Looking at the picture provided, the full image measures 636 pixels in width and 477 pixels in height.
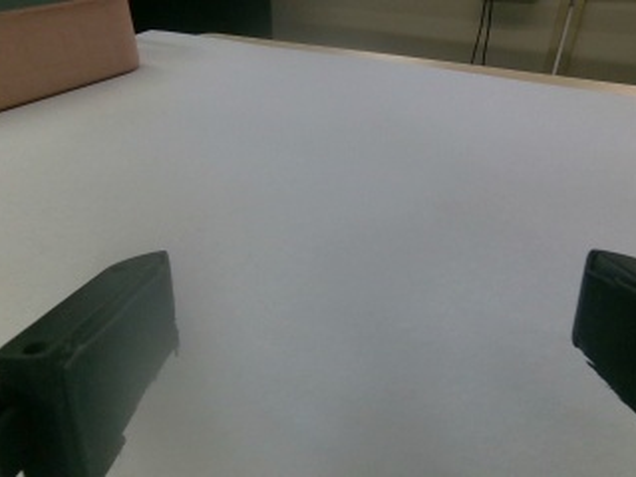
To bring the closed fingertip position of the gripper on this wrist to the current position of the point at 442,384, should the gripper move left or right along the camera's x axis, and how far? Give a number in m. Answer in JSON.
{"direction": "right", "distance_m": 0.030}

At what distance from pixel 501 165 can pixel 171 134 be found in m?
0.236

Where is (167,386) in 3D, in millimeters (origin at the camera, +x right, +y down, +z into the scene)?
(-53, 52, 155)

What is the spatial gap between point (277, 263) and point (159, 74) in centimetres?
34.0

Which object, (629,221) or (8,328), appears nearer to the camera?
(8,328)

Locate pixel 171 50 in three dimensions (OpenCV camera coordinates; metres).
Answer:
(-0.176, -0.227, 0.528)

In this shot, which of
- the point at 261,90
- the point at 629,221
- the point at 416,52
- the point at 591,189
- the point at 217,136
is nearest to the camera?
the point at 629,221

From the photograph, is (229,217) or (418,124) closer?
(229,217)

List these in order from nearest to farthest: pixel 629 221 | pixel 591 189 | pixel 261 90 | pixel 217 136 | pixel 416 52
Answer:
1. pixel 629 221
2. pixel 591 189
3. pixel 217 136
4. pixel 261 90
5. pixel 416 52

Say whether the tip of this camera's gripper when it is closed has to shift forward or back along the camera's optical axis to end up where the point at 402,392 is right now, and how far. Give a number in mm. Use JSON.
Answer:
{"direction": "forward", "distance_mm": 35}

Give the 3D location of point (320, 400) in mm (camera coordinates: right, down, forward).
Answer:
(1, 55, 147)

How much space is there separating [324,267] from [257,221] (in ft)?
0.173

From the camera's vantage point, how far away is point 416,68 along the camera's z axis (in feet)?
1.412

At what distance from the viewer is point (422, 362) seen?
15.6cm

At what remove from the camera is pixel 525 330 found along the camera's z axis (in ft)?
0.539

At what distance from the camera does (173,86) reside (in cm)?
42.0

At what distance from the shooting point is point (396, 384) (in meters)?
0.149

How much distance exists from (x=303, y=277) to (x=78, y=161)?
0.200 meters

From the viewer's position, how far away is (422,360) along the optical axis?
6.16 inches

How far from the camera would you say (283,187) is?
0.260 meters

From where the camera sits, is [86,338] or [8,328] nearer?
[86,338]

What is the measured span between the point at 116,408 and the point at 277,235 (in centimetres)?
15.7

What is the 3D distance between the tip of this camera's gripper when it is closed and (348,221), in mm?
117

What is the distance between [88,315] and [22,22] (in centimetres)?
41.5

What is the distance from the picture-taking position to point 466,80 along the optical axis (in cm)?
39.5

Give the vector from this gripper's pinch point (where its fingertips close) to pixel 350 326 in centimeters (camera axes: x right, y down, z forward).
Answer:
(0.0, 2.9, 6.0)

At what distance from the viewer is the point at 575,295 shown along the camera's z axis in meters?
0.178
